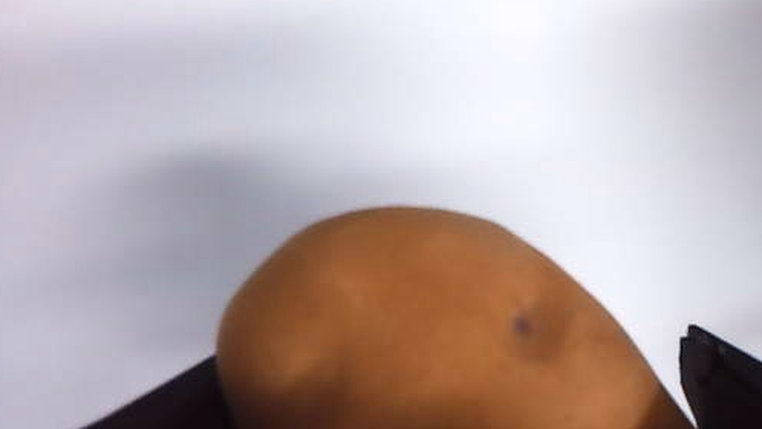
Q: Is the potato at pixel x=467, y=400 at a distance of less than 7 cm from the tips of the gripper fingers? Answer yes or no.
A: yes
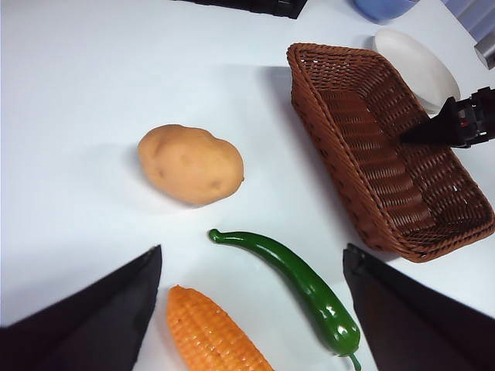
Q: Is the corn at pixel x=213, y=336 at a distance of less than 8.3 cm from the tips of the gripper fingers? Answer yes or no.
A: no
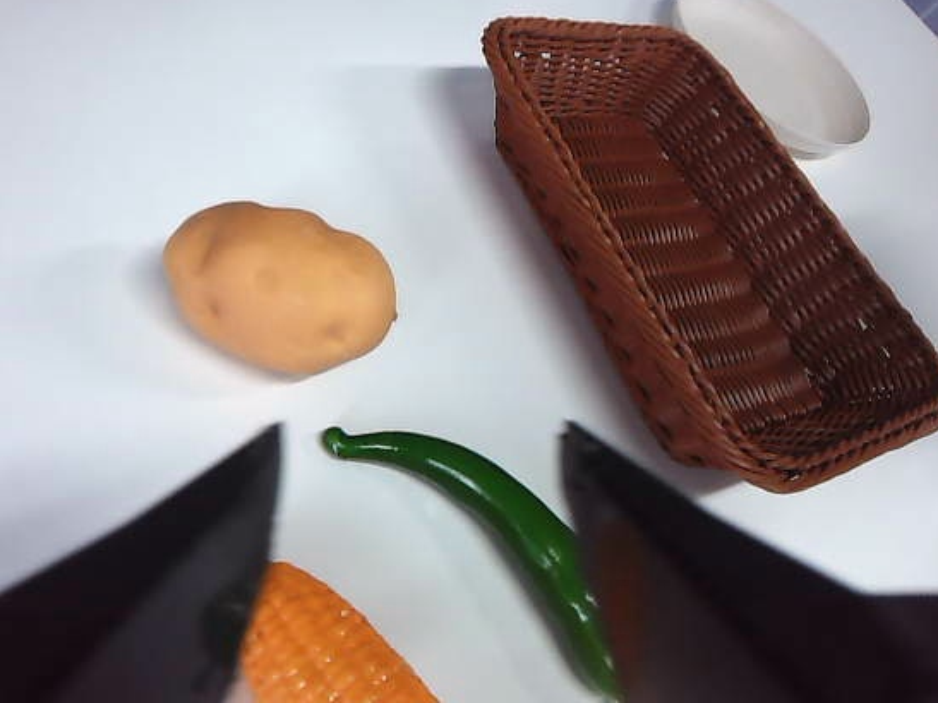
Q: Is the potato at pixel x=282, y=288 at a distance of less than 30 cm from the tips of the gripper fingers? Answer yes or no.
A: yes
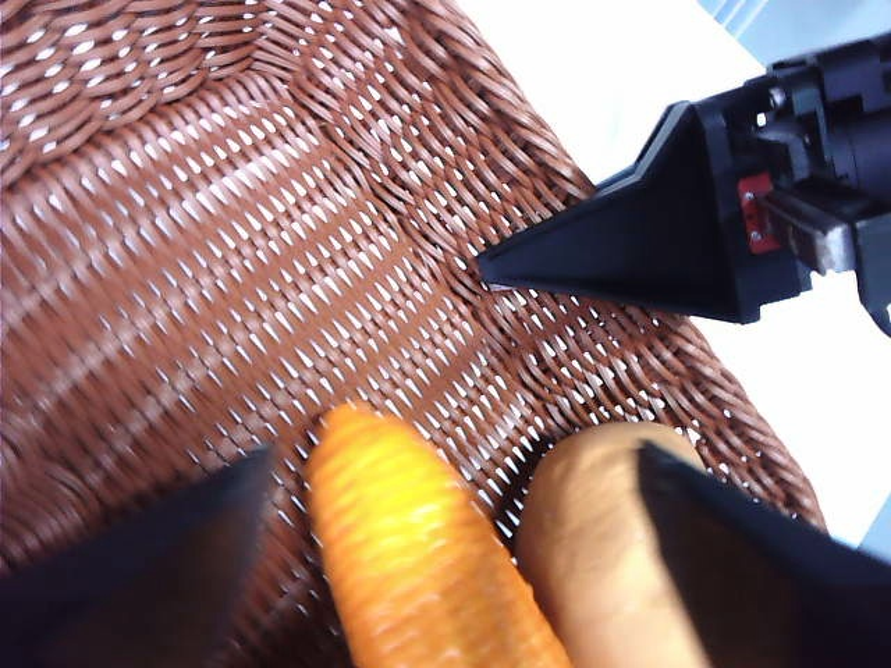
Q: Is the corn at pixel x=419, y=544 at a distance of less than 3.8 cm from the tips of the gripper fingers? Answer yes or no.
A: no
